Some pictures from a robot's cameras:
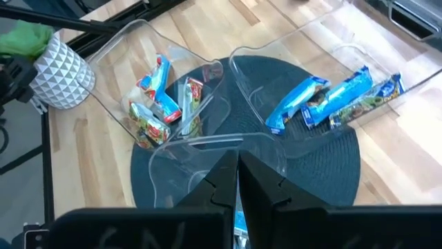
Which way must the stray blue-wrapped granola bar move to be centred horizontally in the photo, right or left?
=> left
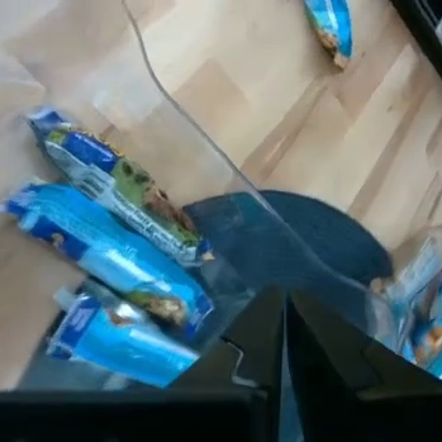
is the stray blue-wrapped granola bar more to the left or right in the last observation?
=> left
